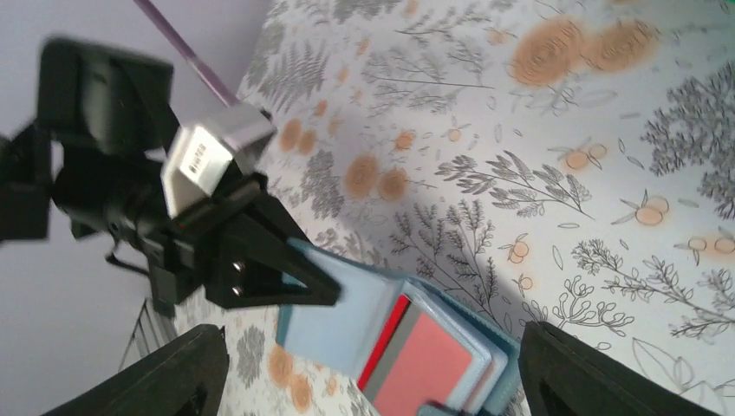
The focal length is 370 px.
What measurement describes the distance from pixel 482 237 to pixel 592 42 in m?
0.135

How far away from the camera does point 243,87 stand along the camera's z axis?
57.3cm

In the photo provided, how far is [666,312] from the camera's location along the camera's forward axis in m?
0.171

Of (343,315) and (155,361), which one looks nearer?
(155,361)

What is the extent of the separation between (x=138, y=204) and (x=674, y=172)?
0.297 meters

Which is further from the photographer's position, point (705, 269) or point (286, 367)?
point (286, 367)

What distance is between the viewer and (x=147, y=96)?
22.8 cm

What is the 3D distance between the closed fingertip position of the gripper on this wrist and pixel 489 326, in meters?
0.133

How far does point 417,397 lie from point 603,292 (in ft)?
0.390

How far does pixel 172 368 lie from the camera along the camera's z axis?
0.074 metres

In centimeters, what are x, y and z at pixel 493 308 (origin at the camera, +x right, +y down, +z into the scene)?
(7.6, 6.0, 22.7)

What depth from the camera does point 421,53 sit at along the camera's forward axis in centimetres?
31.9

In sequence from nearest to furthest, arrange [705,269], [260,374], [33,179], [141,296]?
[705,269]
[33,179]
[260,374]
[141,296]

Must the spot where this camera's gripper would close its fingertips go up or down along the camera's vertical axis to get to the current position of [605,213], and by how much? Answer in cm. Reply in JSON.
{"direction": "up", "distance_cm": 3.3}

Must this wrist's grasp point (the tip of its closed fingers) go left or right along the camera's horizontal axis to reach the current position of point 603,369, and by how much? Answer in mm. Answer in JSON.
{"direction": "right", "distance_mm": 40}

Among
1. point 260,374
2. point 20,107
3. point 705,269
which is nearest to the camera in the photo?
point 705,269

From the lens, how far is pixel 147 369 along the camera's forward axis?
0.068 metres

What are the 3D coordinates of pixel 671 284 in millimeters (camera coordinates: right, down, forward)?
(141, 34, 172)

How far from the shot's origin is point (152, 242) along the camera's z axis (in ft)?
0.654

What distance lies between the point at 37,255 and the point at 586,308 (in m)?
0.682

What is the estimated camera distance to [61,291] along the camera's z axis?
0.568m

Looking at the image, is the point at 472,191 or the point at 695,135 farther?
the point at 472,191

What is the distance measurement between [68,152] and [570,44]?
0.327 metres

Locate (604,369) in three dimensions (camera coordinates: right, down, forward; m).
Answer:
(0.042, 0.028, 0.066)

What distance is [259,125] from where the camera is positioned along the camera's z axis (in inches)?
7.92

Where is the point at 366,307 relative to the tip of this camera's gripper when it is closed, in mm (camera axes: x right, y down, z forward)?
(-4, 25, 135)

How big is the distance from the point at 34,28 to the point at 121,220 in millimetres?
404
